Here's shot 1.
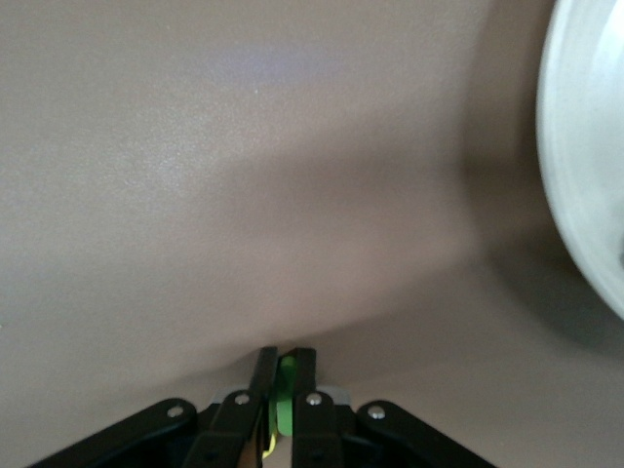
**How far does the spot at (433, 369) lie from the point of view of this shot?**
Depth: 15.8 cm.

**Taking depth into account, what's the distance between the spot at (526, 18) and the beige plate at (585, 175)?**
Estimated: 5.9 cm.

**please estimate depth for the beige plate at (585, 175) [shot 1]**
Its depth is about 13.4 cm.

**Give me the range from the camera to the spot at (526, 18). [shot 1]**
I'd estimate 12.9 cm.

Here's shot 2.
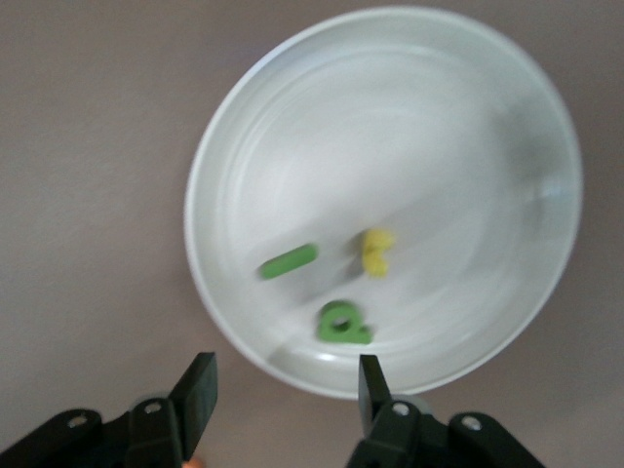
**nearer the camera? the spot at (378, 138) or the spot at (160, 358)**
Closer: the spot at (378, 138)

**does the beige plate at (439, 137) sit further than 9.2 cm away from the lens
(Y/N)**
Y

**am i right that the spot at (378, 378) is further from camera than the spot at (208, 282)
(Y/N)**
N

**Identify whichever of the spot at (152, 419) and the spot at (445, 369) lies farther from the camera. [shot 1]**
Looks like the spot at (445, 369).

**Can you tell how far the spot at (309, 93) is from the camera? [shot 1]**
It's roughly 13.7 cm from the lens.

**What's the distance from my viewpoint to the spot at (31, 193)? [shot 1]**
The spot at (31, 193) sits about 14.6 cm away.

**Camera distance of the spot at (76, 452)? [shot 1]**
Approximately 9.4 cm.

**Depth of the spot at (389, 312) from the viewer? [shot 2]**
22.5 cm.

